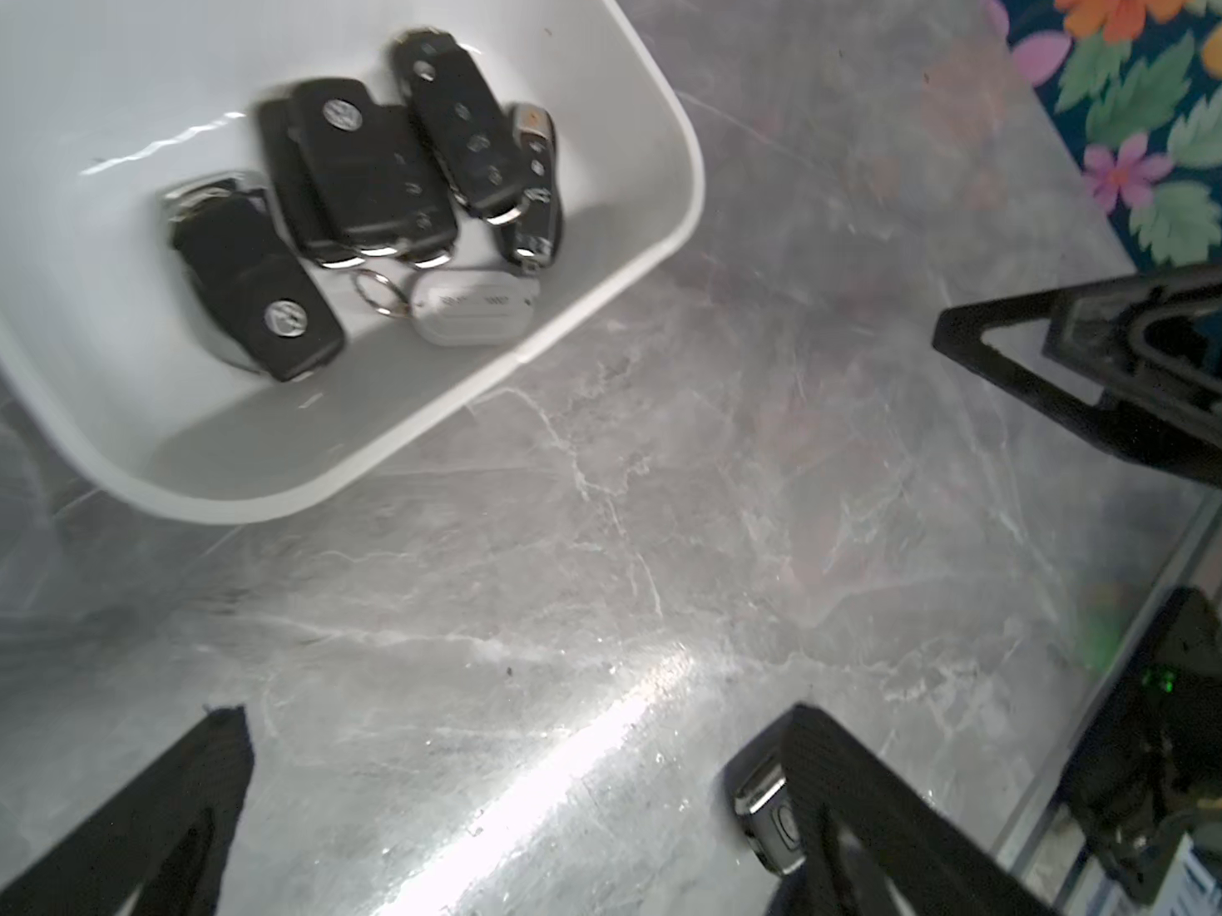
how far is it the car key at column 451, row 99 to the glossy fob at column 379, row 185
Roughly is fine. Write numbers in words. five centimetres
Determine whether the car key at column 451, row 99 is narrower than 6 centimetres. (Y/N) Y
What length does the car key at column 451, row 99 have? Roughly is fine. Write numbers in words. nine centimetres
